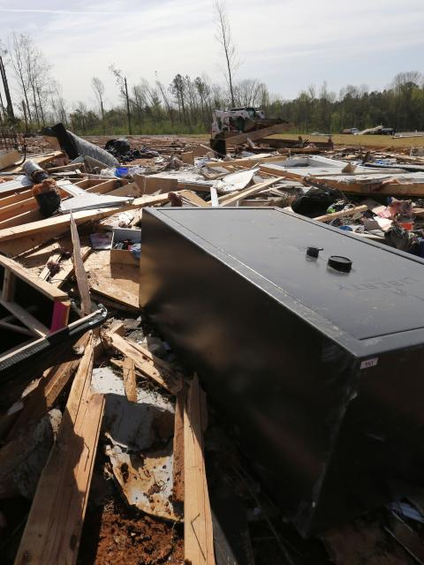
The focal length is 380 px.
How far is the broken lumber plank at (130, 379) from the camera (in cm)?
301.2
